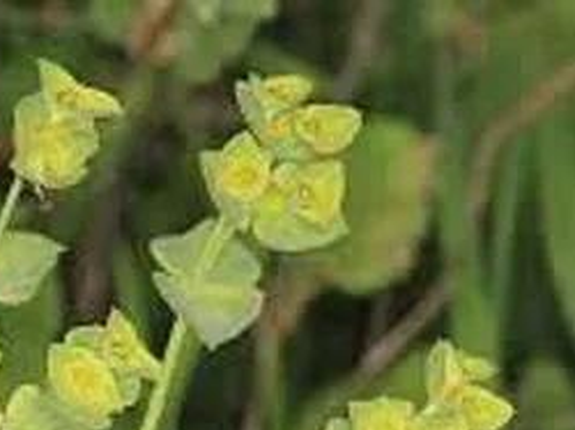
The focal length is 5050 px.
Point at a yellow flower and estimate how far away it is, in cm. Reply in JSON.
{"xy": [51, 146], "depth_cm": 64.4}
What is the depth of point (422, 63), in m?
0.92
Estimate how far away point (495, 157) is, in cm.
90.2
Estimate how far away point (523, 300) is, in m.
0.91
